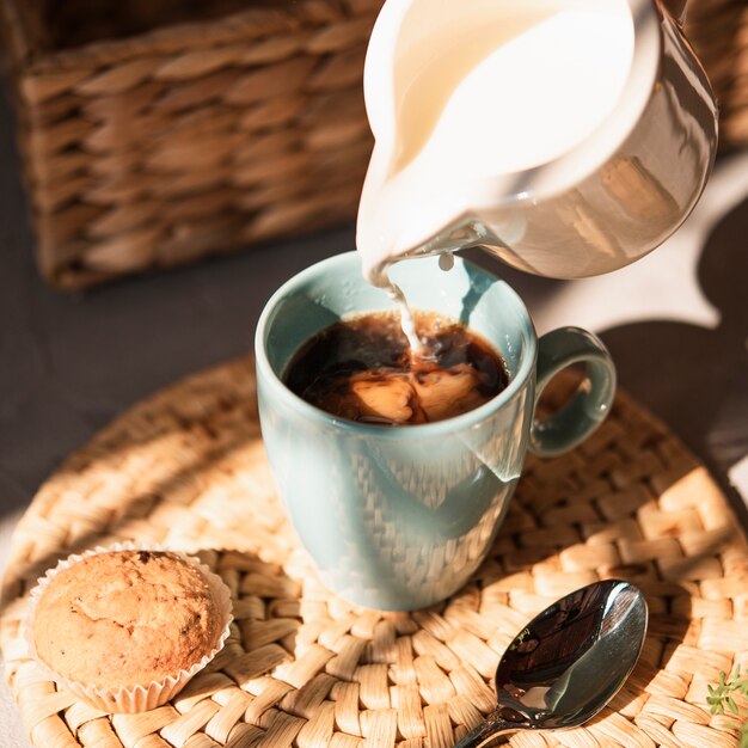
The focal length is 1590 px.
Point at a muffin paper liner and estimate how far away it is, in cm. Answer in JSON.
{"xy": [139, 691], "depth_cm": 48.9}
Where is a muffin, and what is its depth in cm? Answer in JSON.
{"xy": [129, 624], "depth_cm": 49.7}
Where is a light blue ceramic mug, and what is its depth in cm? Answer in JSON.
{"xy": [414, 471], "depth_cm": 48.6}
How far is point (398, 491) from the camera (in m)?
0.492
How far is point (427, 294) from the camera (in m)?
0.549
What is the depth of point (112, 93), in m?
0.648
